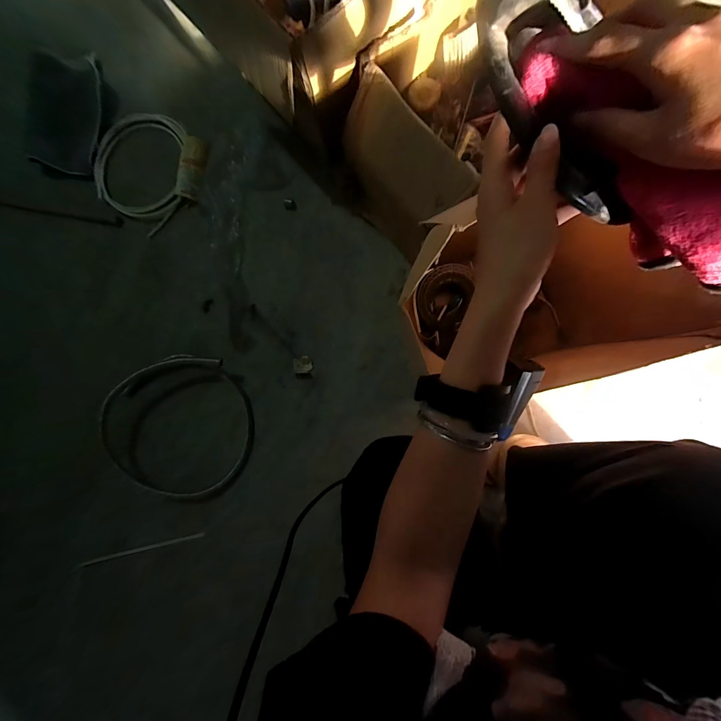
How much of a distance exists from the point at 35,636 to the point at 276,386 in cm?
82.6

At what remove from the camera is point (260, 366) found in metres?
0.70

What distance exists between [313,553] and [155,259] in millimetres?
812

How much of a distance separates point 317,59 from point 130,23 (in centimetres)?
79.2

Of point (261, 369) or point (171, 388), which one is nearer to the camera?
point (261, 369)

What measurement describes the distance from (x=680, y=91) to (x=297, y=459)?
0.70m

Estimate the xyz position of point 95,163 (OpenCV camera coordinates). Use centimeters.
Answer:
(-65.3, -48.6, 79.5)

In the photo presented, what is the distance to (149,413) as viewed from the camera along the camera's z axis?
28.66 inches

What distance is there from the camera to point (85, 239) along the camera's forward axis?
782 millimetres

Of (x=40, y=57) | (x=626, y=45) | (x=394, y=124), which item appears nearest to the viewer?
(x=626, y=45)

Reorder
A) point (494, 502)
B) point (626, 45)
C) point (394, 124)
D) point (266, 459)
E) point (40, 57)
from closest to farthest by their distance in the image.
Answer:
point (626, 45), point (394, 124), point (494, 502), point (266, 459), point (40, 57)

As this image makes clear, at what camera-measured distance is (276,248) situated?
707mm

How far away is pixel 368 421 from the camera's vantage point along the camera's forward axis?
69.9 cm

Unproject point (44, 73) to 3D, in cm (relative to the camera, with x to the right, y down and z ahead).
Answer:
(-76.4, -69.4, 77.7)

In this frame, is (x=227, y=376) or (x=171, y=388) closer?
(x=227, y=376)

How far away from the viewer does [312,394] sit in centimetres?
69.3

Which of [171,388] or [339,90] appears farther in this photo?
[171,388]

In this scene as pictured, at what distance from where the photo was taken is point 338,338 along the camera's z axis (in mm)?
693

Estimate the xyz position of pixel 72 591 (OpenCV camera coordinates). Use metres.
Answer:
(-0.671, 0.537, 0.749)

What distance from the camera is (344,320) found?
0.69 m

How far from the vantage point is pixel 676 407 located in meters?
0.63

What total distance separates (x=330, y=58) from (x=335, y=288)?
369mm

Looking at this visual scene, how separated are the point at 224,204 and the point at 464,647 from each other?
852mm
